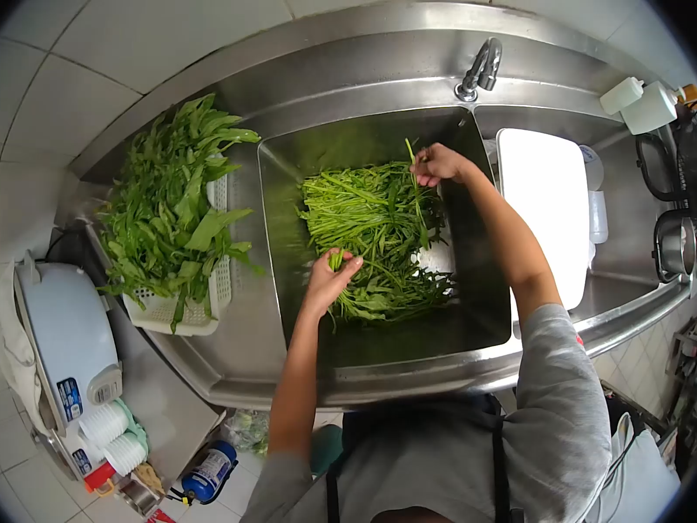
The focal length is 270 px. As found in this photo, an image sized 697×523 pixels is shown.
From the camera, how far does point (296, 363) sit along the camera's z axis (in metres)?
0.365

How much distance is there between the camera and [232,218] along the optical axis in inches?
13.76

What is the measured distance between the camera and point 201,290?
0.363 metres

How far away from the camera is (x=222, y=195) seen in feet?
1.443

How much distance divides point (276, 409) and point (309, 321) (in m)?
0.145

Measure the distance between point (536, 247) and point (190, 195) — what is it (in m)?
0.461

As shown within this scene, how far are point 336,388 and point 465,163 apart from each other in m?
0.455

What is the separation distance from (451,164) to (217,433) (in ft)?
5.068

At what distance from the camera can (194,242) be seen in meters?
0.294

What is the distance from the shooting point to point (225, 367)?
50.1 centimetres

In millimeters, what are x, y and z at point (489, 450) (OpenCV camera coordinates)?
(133, 171, 173)

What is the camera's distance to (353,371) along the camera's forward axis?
1.497ft

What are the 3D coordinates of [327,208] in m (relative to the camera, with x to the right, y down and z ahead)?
(-0.055, -0.143, 0.708)

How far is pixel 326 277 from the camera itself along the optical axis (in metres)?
0.414

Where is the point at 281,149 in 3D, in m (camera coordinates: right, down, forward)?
(-0.171, -0.292, 0.637)

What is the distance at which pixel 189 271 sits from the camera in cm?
32.3
